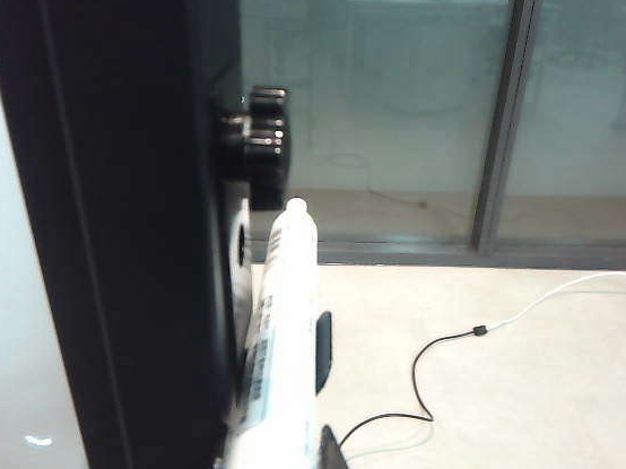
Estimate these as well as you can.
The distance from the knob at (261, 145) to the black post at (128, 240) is 2.7 cm.
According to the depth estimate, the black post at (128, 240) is 8.6 cm from the camera.
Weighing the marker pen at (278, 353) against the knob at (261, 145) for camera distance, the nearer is the knob.
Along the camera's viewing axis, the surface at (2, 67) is 7.8 cm out.
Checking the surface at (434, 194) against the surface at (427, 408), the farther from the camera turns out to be the surface at (434, 194).
